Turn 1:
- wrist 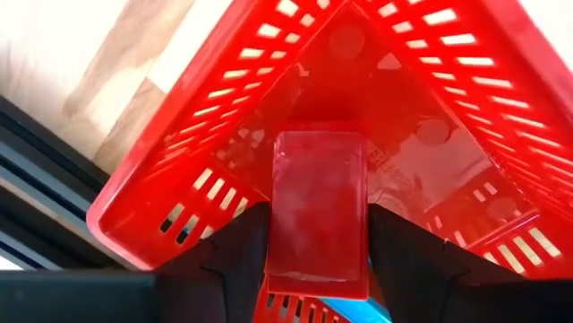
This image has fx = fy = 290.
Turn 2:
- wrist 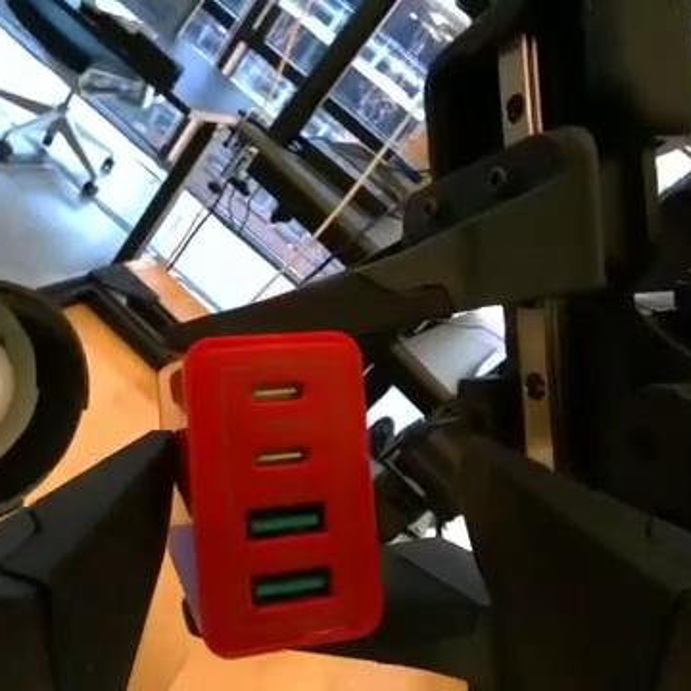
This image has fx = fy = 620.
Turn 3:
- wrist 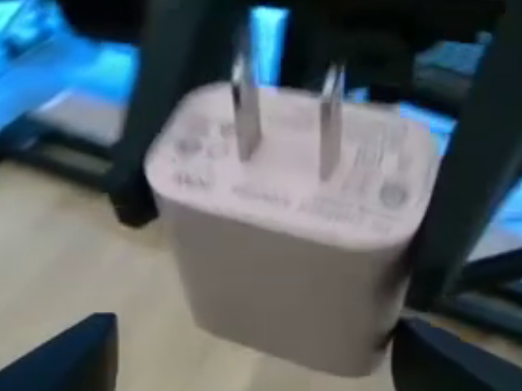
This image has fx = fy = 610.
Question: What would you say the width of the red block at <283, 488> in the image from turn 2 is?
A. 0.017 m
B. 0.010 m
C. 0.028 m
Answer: C. 0.028 m

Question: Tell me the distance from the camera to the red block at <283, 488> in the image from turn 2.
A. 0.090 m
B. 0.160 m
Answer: A. 0.090 m

